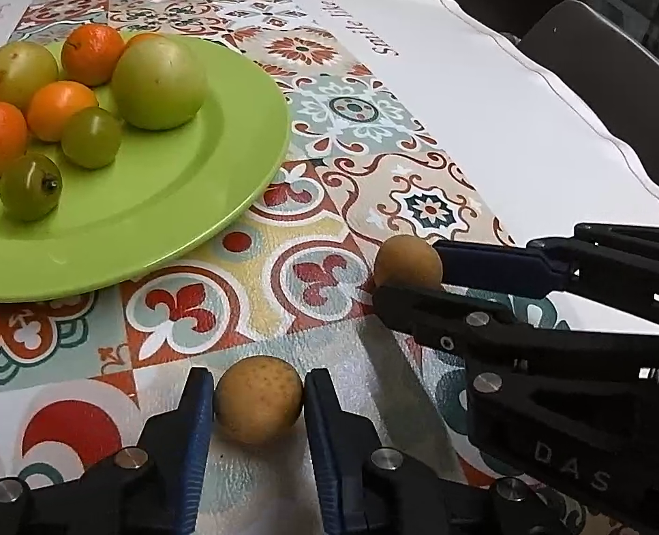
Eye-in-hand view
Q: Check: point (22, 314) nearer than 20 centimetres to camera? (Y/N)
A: Y
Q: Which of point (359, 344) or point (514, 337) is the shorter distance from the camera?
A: Point (514, 337) is nearer the lens.
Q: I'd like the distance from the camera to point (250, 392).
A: Depth: 11.0 centimetres.
